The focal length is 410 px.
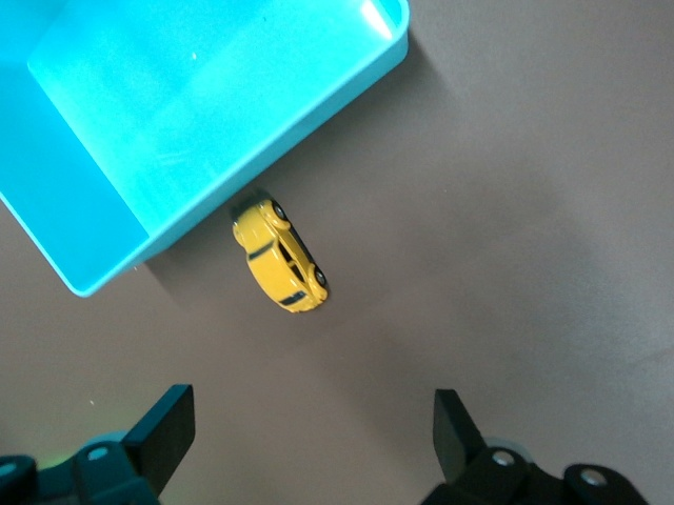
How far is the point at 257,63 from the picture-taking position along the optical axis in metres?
0.33

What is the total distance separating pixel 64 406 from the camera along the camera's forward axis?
53.0 cm

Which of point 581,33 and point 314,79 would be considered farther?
point 314,79

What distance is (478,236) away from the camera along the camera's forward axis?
32.8cm

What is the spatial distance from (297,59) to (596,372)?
0.35 meters

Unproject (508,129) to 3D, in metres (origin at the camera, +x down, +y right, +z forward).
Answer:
(-0.094, 0.124, 0.300)

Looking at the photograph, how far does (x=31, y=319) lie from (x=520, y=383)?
1.833 ft

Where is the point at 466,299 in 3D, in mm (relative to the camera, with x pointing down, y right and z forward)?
(36, 107, 347)

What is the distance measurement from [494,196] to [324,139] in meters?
0.14

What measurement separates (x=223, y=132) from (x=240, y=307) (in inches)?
6.68

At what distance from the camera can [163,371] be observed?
465mm

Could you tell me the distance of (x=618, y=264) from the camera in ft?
1.01

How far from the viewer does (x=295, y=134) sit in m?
0.29

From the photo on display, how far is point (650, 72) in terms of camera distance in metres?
0.27

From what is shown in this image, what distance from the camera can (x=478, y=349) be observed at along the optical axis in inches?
14.08

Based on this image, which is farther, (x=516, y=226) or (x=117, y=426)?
(x=117, y=426)

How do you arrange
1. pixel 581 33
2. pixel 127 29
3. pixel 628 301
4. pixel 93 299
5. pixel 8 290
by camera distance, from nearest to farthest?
pixel 581 33, pixel 628 301, pixel 127 29, pixel 93 299, pixel 8 290

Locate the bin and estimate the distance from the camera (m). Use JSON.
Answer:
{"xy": [117, 247], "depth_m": 0.376}
